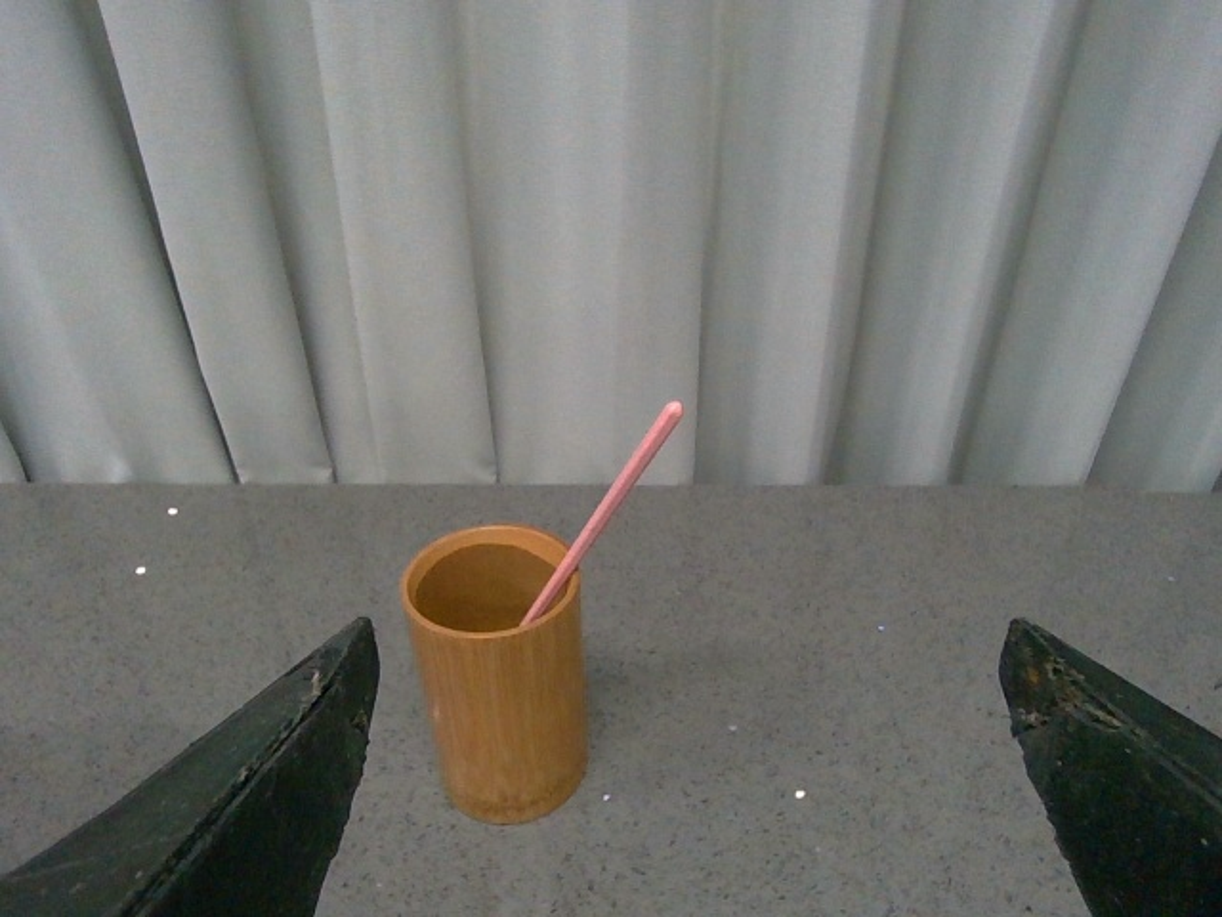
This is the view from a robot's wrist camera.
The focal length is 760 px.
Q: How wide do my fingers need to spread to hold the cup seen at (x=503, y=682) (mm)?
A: Approximately 75 millimeters
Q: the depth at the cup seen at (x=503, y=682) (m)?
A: Approximately 0.328 meters
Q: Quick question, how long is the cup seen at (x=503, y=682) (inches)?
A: Approximately 5.8 inches
